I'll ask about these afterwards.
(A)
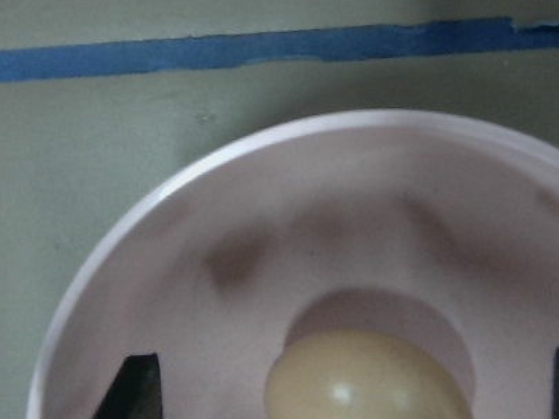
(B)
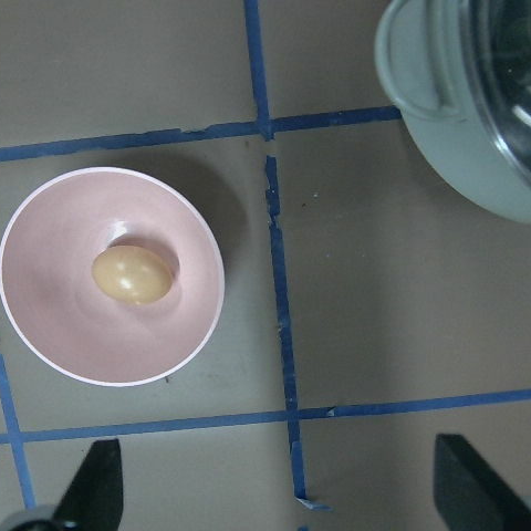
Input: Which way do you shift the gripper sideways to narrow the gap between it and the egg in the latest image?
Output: left
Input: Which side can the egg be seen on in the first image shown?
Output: right
